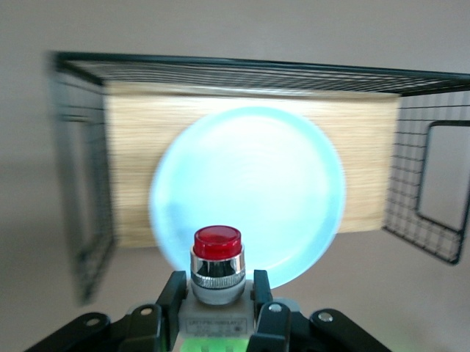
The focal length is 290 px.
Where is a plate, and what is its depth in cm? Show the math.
Position in the image: (257, 170)
Edge pixels: (153, 177), (343, 209)
Size in pixels = √((343 − 153)² + (209 − 177)²) = 193 px
Actual size ≈ 20.0 cm
Distance from the camera = focal length × actual size / size in pixels = 290 × 20.0 / 193 = 30.1 cm
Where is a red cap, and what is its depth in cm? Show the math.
Position in the image: (217, 242)
Edge pixels: (194, 242), (241, 242)
Size in pixels = 241 − 194 = 47 px
Actual size ≈ 2.3 cm
Distance from the camera = focal length × actual size / size in pixels = 290 × 2.3 / 47 = 14.2 cm
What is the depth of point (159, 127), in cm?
26.5
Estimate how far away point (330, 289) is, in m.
0.529
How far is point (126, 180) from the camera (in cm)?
27.0
